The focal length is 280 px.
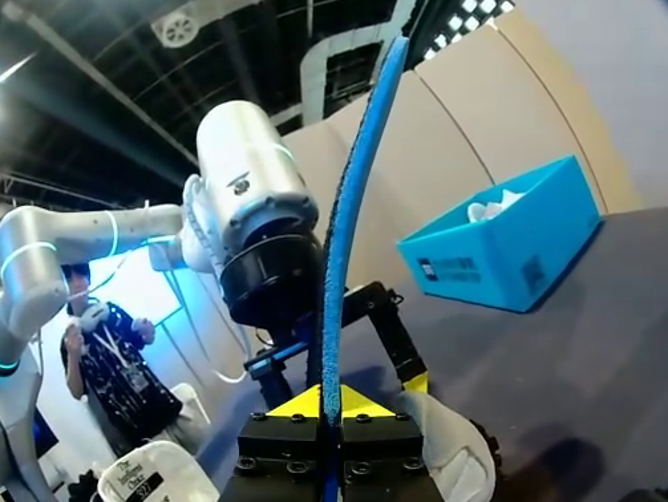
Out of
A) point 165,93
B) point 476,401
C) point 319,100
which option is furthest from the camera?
point 319,100

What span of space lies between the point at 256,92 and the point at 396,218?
4408 mm

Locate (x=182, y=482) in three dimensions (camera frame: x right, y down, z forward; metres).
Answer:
(-0.095, 0.139, 0.108)

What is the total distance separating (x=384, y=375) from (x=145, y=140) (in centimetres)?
547.6

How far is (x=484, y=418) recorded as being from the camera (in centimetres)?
20.1

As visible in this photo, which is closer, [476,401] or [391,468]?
[391,468]

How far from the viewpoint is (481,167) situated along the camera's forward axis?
180.4 cm

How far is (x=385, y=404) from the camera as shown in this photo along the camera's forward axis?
0.32 metres

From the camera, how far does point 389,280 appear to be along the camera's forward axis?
1890mm

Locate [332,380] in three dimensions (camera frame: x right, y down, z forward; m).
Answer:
(0.000, 0.045, 0.089)

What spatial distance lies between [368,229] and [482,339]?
1624 mm

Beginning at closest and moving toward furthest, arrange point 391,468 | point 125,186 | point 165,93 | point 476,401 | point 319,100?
point 391,468 < point 476,401 < point 165,93 < point 125,186 < point 319,100

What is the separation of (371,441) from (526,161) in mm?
2166

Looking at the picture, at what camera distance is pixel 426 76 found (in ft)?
5.83

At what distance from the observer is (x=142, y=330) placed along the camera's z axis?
1.14 meters

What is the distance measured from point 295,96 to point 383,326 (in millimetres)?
6038

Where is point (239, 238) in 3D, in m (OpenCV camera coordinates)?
(-0.080, -0.012, 0.229)

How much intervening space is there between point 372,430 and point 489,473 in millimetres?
103

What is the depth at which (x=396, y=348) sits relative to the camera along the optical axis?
0.19 meters

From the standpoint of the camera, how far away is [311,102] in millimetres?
5329

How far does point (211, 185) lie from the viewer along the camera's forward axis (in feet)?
0.81

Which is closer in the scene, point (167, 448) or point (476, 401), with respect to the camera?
point (167, 448)
